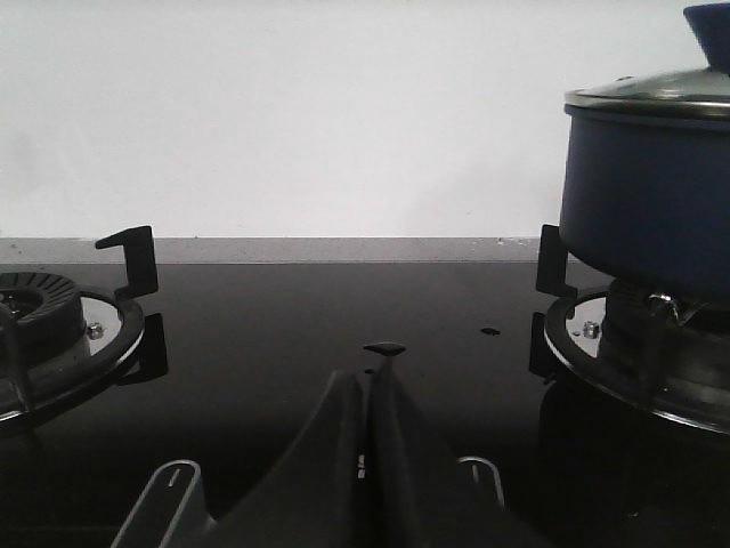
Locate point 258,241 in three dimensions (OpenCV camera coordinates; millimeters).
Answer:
(-111, -10, 581)

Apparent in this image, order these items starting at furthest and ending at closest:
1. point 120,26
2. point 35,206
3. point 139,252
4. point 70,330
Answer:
point 35,206
point 120,26
point 139,252
point 70,330

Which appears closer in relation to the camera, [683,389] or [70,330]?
[683,389]

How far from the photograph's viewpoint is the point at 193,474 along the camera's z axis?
0.19 metres

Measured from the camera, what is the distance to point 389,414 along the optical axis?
8.7 cm

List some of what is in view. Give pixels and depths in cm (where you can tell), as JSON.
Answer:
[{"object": "blue knob", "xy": [710, 27], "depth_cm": 28.8}, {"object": "glossy black glass hob", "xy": [332, 331]}]

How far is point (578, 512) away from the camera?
229 mm

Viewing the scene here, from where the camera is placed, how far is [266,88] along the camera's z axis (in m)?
0.55

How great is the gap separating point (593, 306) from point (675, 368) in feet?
0.33

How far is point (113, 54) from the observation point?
53.7 cm

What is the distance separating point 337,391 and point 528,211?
51.8 cm

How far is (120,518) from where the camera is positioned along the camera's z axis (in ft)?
0.75

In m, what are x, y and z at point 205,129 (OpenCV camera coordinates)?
(-0.158, -0.121, 0.560)

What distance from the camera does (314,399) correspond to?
30.7 centimetres

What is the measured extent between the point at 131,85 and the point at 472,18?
1.087 ft

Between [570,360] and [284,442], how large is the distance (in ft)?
0.55

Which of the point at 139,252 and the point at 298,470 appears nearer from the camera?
the point at 298,470

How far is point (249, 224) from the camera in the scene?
591 millimetres
